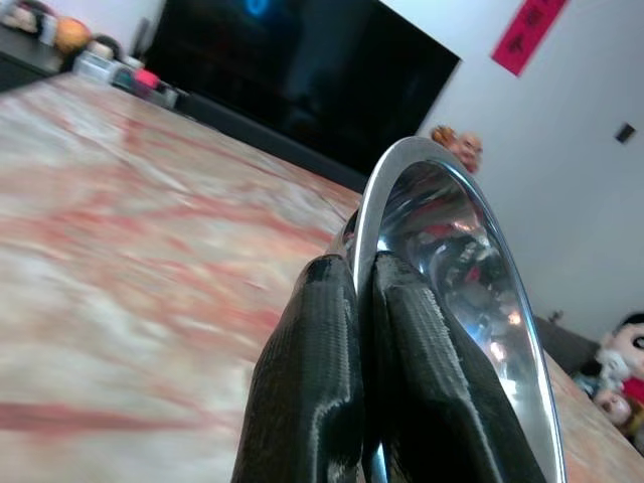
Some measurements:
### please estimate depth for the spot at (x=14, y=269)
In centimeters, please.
27.9cm or so.

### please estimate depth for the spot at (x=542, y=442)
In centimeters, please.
17.9cm or so.

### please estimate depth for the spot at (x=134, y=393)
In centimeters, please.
24.3cm or so.

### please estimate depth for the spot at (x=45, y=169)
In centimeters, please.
40.6cm or so.

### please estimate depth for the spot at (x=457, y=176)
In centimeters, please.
17.3cm or so.

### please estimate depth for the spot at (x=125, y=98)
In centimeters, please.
75.4cm or so.

